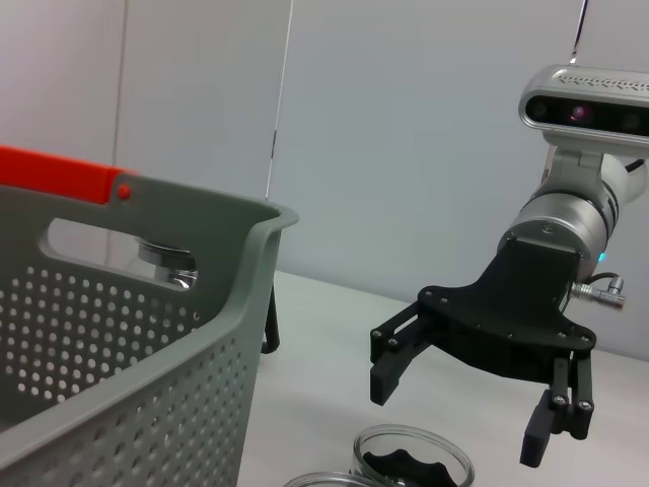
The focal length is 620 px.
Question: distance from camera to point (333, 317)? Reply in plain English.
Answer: The depth of point (333, 317) is 0.762 meters.

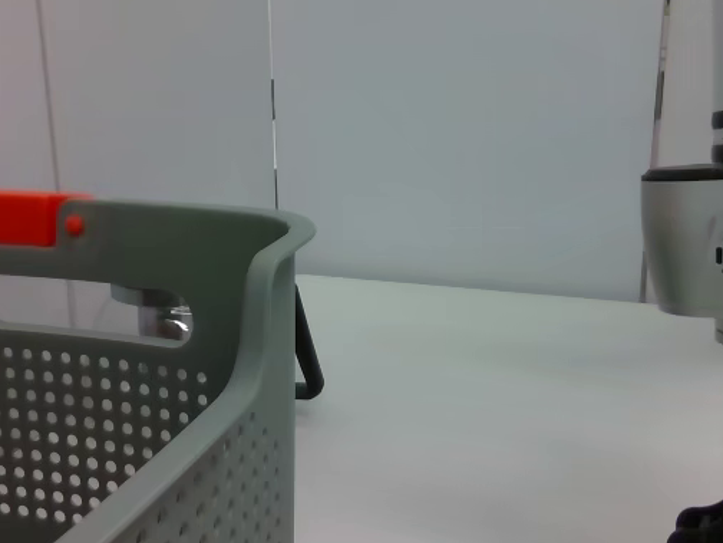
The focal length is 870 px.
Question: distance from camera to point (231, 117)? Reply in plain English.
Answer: The depth of point (231, 117) is 0.951 meters.

